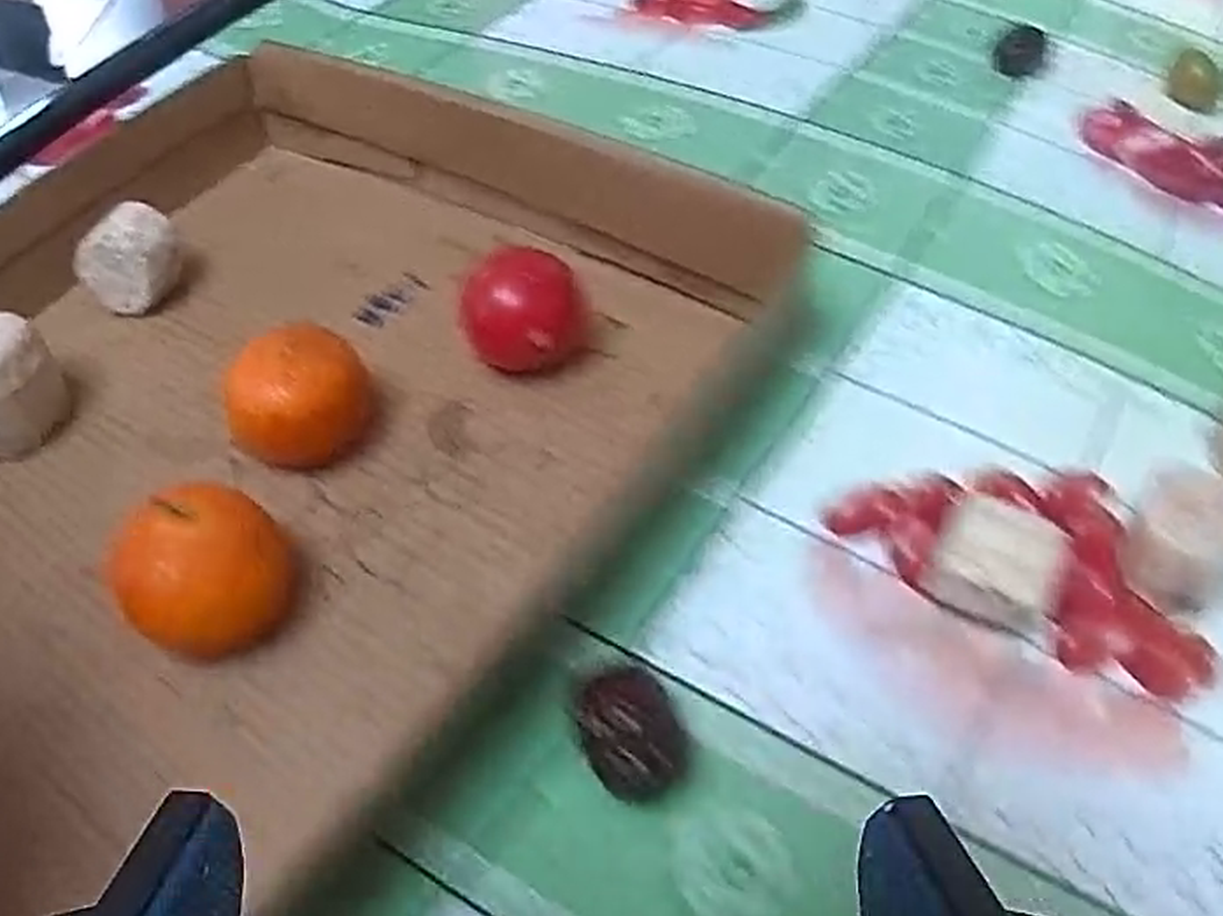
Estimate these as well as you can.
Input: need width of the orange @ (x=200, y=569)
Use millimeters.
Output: 36 mm
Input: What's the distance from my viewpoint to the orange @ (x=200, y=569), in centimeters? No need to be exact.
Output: 20 cm
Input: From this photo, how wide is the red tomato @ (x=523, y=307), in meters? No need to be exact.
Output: 0.03 m
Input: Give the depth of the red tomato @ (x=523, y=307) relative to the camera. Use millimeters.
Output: 242 mm
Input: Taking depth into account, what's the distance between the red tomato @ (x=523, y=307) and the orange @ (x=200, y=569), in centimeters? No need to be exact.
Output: 9 cm
